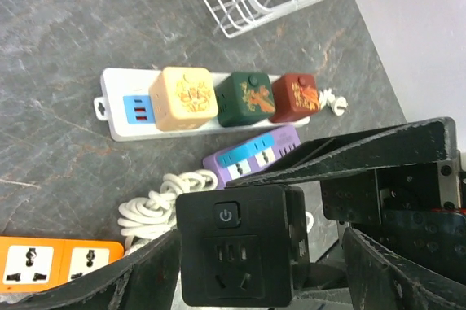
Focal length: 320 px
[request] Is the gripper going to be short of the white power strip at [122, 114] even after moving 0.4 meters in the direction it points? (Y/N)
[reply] N
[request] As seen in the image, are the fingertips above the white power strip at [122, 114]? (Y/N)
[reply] N.
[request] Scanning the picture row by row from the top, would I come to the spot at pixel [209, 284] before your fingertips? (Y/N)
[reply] N.
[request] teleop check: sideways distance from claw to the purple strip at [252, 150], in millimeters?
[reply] Probably 12 millimeters to the left.
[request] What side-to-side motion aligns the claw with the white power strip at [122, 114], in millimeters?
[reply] Best guess: 158 millimeters to the left.
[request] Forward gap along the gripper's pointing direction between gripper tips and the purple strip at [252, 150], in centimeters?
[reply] Estimated 19.2 centimeters.
